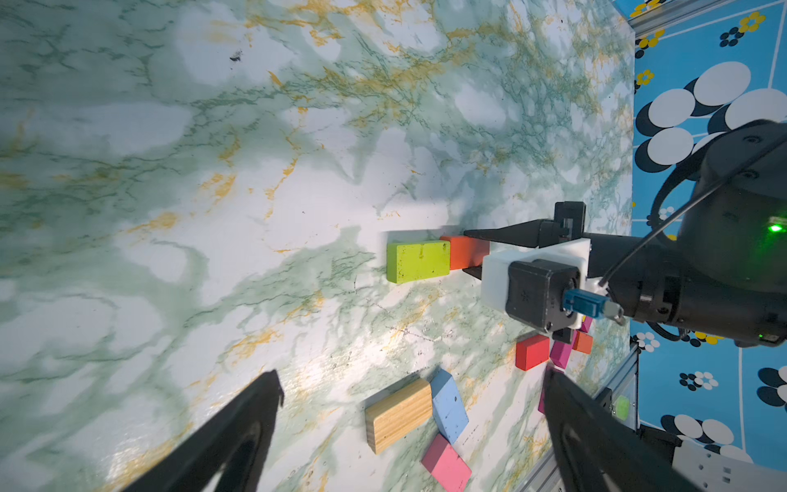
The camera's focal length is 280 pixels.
Input: Please state the horizontal and vertical adjustment that aligns the gripper's axis with the pink block at (x=444, y=463). (in centimetres) Use a full sentence.
Output: Aiming the tool tip at the pink block at (x=444, y=463) without moving forward requires 3.6 centimetres to the right and 21.7 centimetres down.
Input: State the lateral offset of the plain striped wooden block at (x=400, y=412) with respect to the gripper tips. (in centimetres) Use a full sentence.
Output: Centering the tool tip on the plain striped wooden block at (x=400, y=412) calls for a sideways translation of 0.5 centimetres to the left.
Input: Work out how far left or right the orange block at (x=468, y=248) is from the claw. (in centimetres) Use a full sentence.
Output: For the fingers to line up with the orange block at (x=468, y=248), the hand should shift 6.2 centimetres to the right.
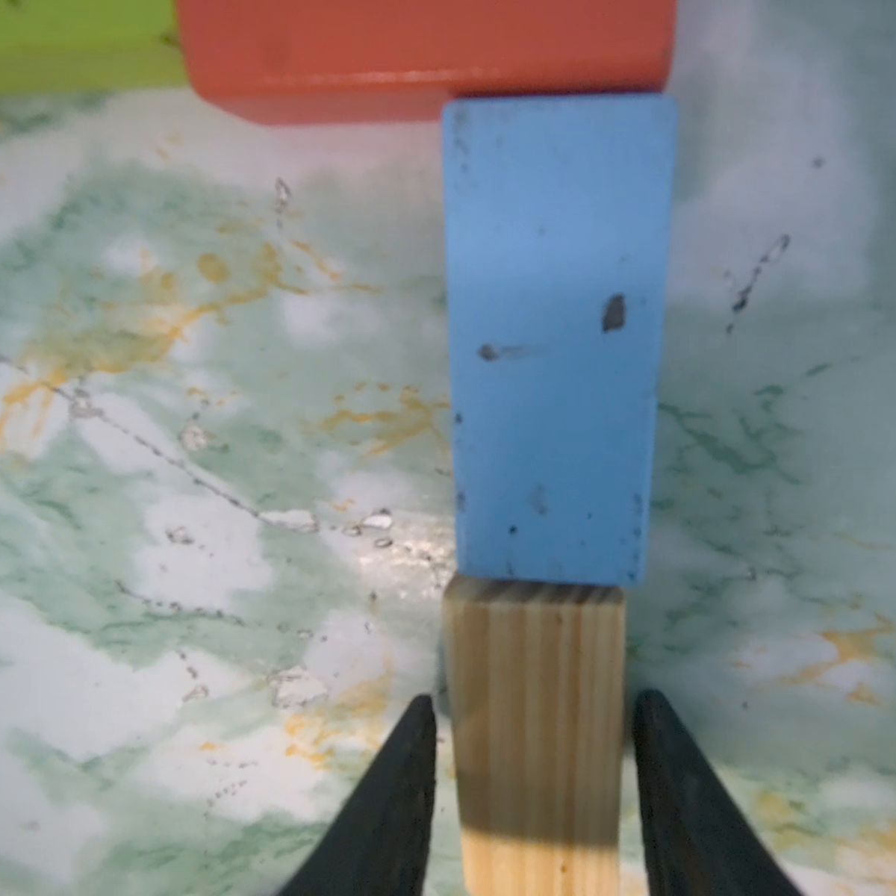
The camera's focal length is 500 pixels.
Input: Please state the horizontal and vertical adjustment that aligns the gripper's axis with the orange block at (x=283, y=60). (in centimetres) Use a full sentence.
Output: Aiming the tool tip at the orange block at (x=283, y=60) without moving forward requires 3.0 centimetres to the left and 9.9 centimetres up.
Input: State the lateral offset of the wood block at (x=532, y=639) with respect to the gripper tips. (in centimetres) Use a full sentence.
Output: Centering the tool tip on the wood block at (x=532, y=639) calls for a sideways translation of 0.1 centimetres to the right.
Input: Work out how far left or right the blue block at (x=557, y=166) is from the claw. (in centimetres) Use a full sentence.
Output: For the fingers to line up with the blue block at (x=557, y=166), the hand should shift 0.4 centimetres to the right.
